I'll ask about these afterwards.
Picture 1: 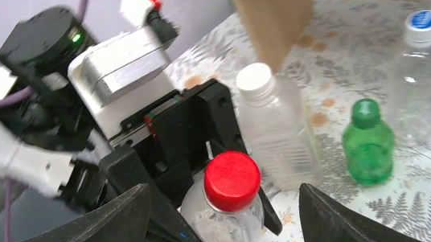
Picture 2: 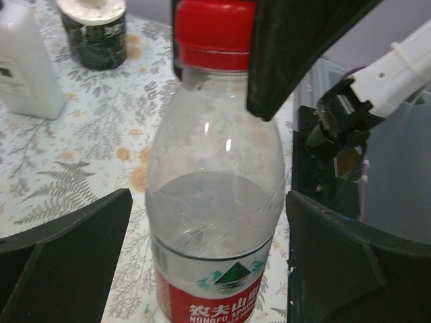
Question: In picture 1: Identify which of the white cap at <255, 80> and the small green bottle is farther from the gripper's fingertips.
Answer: the small green bottle

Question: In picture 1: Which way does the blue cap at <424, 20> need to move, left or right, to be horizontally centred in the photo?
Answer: left

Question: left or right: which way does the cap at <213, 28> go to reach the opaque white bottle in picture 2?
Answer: left

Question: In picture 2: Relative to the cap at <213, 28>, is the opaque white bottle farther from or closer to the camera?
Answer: farther

